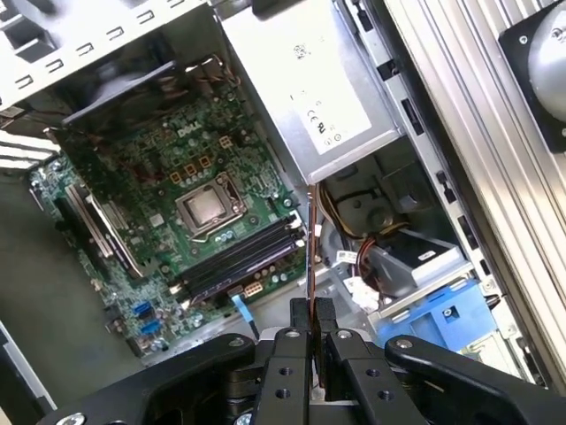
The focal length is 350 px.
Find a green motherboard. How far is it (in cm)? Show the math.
Location: (187, 186)
Opposite edges: (80, 258), (273, 155)
Apparent span = sqrt((273 - 80)**2 + (258 - 155)**2) = 219 px
Actual span ~ 24.6 cm
Distance from the camera = focal length * actual span / apparent span = 350 * 24.6 / 219 = 39.3 cm
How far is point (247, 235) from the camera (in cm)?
39.4
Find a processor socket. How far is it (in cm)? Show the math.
Location: (213, 205)
Opposite edges: (183, 219), (237, 191)
Apparent span = sqrt((237 - 183)**2 + (219 - 191)**2) = 61 px
Actual span ~ 6.8 cm
Distance from the camera = focal length * actual span / apparent span = 350 * 6.8 / 61 = 39.0 cm
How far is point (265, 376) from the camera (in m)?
0.090
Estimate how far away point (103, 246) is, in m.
0.377
